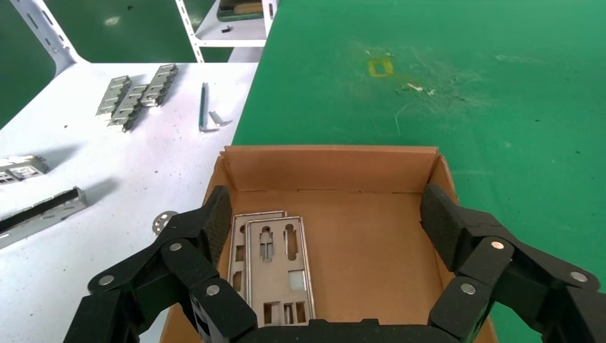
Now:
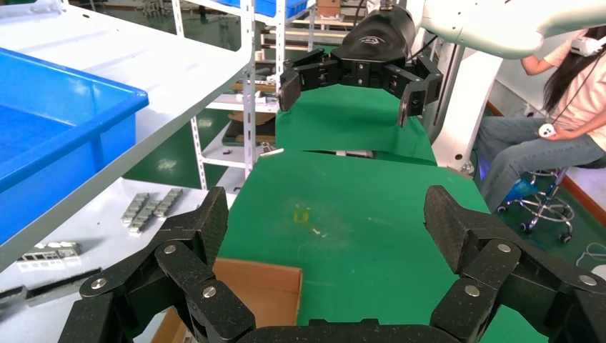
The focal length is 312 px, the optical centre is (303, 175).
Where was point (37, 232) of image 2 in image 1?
out of view
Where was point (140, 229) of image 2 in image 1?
[126, 127]
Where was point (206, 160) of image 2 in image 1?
[203, 42]
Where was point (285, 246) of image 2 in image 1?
[370, 116]
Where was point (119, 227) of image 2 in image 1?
[96, 128]
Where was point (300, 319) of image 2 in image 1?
hidden
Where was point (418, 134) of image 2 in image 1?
out of view
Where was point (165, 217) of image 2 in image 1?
[159, 106]
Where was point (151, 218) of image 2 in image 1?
[139, 109]
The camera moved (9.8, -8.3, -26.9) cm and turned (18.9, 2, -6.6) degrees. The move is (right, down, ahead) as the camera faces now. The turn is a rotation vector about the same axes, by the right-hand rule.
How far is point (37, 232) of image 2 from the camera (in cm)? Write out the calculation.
In image 1: out of view, so can't triangulate
Depth ≈ 25.5 cm
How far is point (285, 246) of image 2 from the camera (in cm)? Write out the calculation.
In image 1: (370, 116)
Lens distortion: small
Corrected for the turn = (370, 116) rotated by (-18.9, -2, 6.6) degrees = (359, 227)
Shift in x = 359 − 285 = 74 px
Pixels from centre = 359 − 303 = 56 px
Depth = (focal length × move right − pixels from centre × move ahead) / shift = (312 × 9.8 − 56 × (-26.9)) / 74 = (3057.6 − (-1506.4)) / 74 = 4564 / 74 = 61.7 cm
